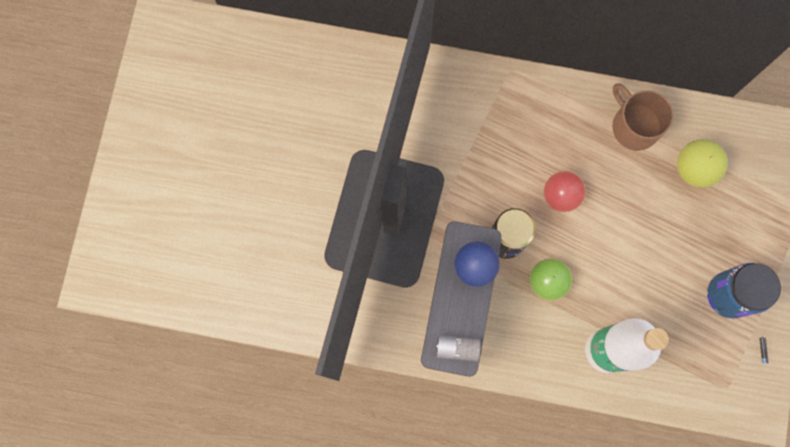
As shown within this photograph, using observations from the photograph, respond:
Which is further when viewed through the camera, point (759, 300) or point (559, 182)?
point (559, 182)

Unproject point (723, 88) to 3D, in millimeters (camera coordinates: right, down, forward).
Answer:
(776, -318, 2150)

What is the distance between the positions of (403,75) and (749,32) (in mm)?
999

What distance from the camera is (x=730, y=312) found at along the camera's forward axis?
1.50 m

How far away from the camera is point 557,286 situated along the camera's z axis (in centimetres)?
150.3

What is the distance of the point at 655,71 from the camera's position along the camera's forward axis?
6.969 feet

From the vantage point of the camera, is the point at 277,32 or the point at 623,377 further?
the point at 277,32

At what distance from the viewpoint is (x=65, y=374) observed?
230.8 cm

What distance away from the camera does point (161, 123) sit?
162.2cm

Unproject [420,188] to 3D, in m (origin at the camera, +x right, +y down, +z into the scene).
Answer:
(0.045, -0.061, 1.589)

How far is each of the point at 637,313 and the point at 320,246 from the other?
55.8 centimetres

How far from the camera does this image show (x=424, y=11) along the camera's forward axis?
1.23 m

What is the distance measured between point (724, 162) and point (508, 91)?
1.277 ft

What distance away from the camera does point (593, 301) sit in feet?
5.12

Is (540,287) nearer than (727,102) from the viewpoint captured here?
Yes

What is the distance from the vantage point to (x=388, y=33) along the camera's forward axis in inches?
86.82

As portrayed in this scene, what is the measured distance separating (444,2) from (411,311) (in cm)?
76.3
